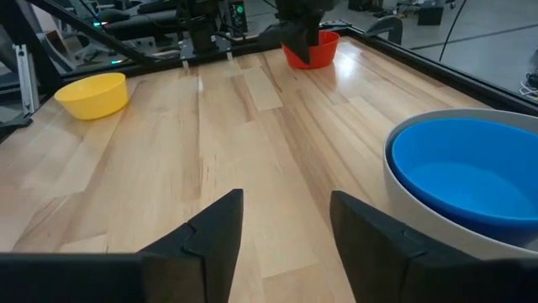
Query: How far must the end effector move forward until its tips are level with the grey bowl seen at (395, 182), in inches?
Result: 3.0 in
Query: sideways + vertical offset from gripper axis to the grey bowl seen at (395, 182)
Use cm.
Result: right: 8.0 cm, down: 3.1 cm
